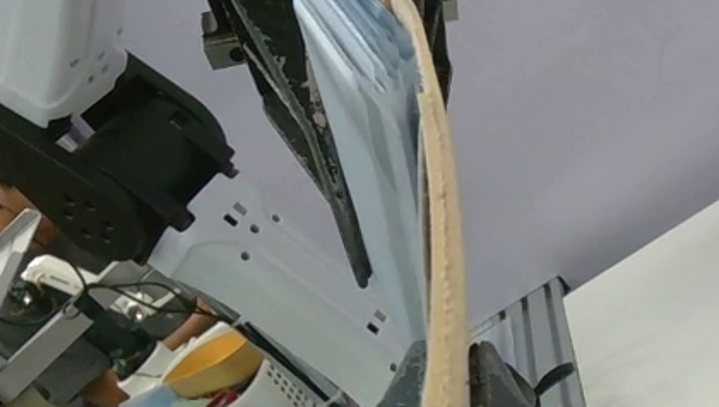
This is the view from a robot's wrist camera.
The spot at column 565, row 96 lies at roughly 27.6 inches from the camera.
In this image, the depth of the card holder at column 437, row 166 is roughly 4.3 inches.
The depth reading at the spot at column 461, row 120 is 28.6 inches.
